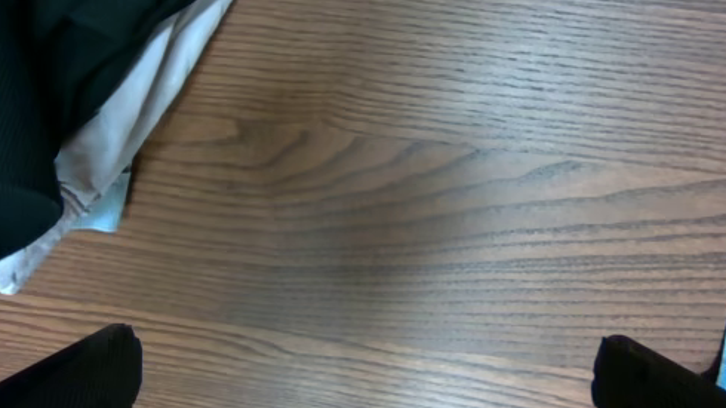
[request] Should the end effector go left or right so it's aligned with the pale ribbed fabric seen at (x=94, y=159)?
[reply] left
[request] How far forward until the jaws are level with the pale ribbed fabric seen at (x=94, y=159) in centimetres?
[reply] 10.7
